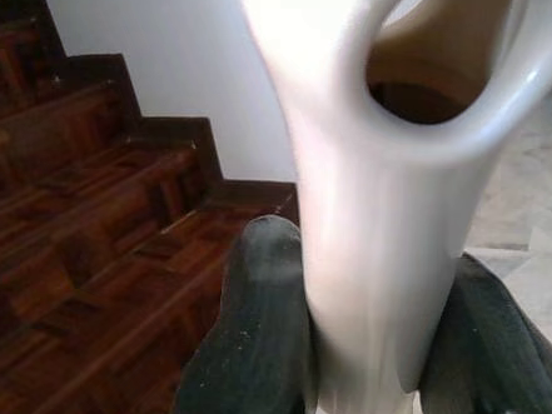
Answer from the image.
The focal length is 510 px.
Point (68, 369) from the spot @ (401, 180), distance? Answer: 0.924 m.
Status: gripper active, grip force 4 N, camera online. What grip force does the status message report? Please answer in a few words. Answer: 4 N
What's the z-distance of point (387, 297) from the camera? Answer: 0.063 m.
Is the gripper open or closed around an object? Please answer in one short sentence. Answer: The gripper is closed around a smooth, glossy object.
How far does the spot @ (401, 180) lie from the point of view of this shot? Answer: 0.055 m.
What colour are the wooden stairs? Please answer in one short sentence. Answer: The wooden stairs are dark reddish-brown.
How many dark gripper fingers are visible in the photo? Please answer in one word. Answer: Two
